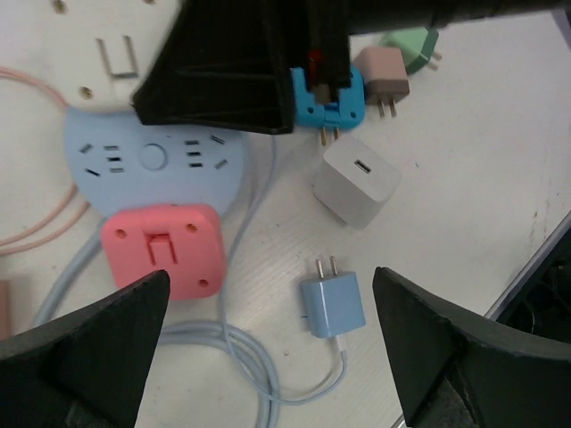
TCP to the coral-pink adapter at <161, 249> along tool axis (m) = 0.04
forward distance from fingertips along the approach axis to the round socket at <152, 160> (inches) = 3
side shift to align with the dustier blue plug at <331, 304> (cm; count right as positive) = 4
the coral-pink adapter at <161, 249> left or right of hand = left
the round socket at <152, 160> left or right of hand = left
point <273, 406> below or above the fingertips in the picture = below
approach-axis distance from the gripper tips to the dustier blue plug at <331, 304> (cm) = 4
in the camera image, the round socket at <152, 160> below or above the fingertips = above
